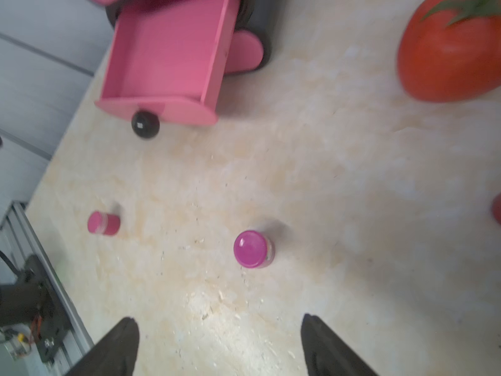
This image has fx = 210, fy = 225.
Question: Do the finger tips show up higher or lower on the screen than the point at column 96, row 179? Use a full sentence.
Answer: The finger tips are lower in the 2D image.

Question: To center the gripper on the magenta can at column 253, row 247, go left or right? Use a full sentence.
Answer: In the photo, the magenta can at column 253, row 247 is found to the right of the gripper.

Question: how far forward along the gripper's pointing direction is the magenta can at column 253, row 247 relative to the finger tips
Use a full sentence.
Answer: Along the tool axis, the magenta can at column 253, row 247 sits beyond the tool tip by 9.2 cm.

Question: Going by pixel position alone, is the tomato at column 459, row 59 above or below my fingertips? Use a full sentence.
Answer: In the frame, the tomato at column 459, row 59 is above the fingertips.

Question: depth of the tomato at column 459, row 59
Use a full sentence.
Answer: The tomato at column 459, row 59 lies at roughly 13.5 cm from the camera.

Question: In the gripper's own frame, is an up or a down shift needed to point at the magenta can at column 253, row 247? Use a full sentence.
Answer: For pointing at the magenta can at column 253, row 247, the required vertical shift in gripper coordinates is down.

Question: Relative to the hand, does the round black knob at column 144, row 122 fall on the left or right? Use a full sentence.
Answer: With the gripper as reference, the round black knob at column 144, row 122 sits to the left.

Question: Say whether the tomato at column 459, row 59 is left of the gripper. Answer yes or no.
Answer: No

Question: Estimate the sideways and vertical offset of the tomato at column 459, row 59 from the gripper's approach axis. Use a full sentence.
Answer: To center the tomato at column 459, row 59 on the tool axis, the gripper moves 15.1 cm to the right and 10.3 cm up.

